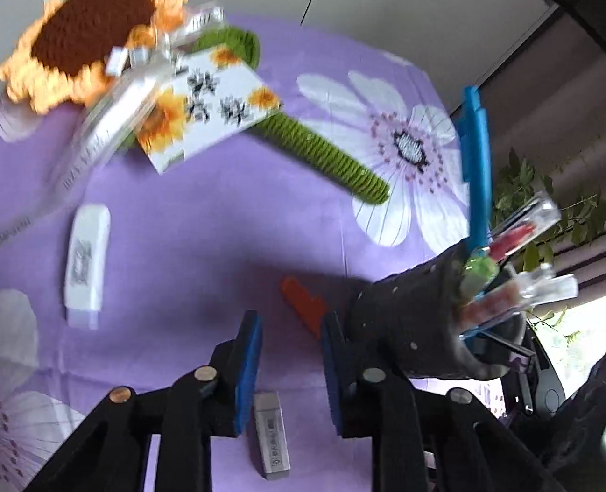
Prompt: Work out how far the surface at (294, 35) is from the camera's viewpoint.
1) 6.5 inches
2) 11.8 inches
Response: 2

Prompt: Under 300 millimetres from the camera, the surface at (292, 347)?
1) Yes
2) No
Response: 1

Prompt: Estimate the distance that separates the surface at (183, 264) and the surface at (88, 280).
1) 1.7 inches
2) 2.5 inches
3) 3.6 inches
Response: 2

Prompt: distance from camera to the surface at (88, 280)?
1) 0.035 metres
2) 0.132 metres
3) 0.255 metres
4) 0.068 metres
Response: 2

